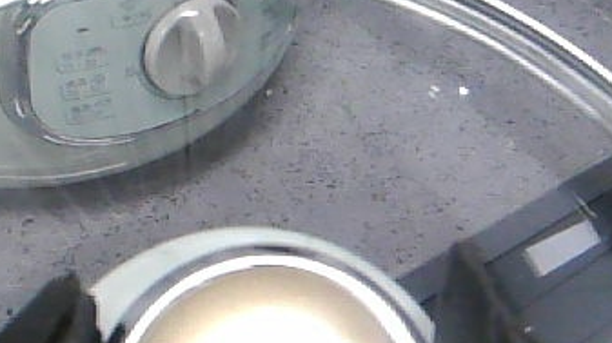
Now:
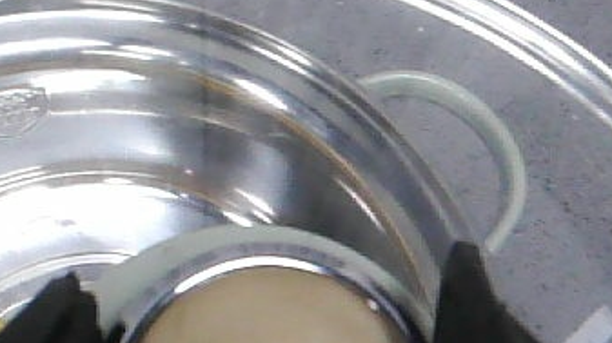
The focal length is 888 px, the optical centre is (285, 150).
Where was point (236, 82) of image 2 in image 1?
out of view
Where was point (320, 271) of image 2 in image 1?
moved
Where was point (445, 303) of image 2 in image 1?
on the gripper
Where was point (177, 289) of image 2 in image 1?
moved
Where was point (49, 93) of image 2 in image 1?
out of view
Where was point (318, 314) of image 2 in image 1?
moved
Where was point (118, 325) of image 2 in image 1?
on the gripper
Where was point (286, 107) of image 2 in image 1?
out of view
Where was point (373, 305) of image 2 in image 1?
moved
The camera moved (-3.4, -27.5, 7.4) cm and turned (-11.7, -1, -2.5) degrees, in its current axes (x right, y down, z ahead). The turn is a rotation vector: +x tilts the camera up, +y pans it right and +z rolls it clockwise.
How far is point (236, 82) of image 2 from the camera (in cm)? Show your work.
In image 1: out of view, so can't triangulate
Estimated depth: about 27.3 cm
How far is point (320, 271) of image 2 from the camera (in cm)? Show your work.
In image 1: it moved, so can't triangulate
Estimated depth: about 11.5 cm
